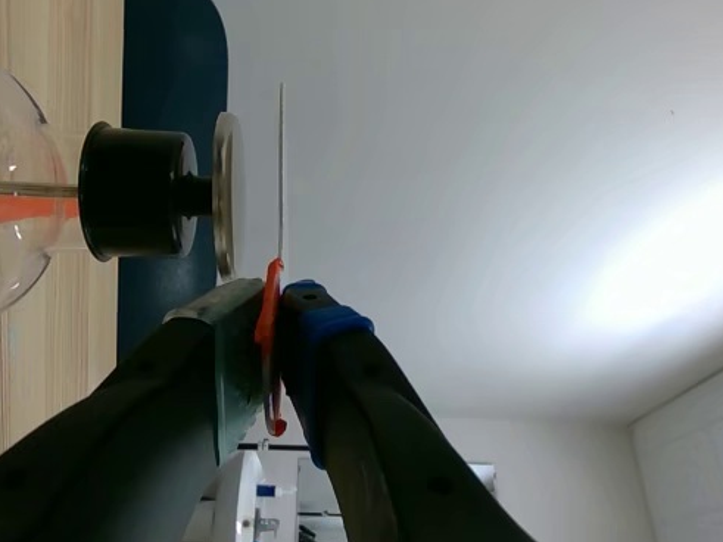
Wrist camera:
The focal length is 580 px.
The z-distance from the camera to the metal plate at pixel column 228, row 193 is fourteen centimetres.
Of the black stopper at pixel column 137, row 190 and point column 423, row 271, the one in front from the camera's view is the black stopper at pixel column 137, row 190.
From point column 551, row 404 to the black stopper at pixel column 137, row 190 it is two hundred fifty-two centimetres.
Of point column 311, row 96 and point column 551, row 404, the lower depth value goes to point column 311, row 96.
Of point column 454, row 0 and point column 130, row 50, the camera is farther from point column 454, row 0.
